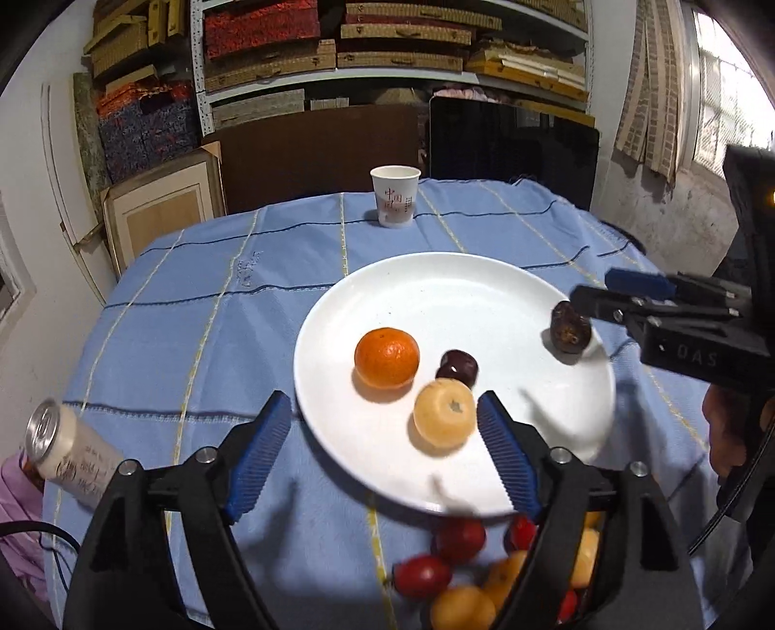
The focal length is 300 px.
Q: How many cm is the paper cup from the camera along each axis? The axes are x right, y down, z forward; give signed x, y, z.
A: (1.7, -17.5, 39.4)
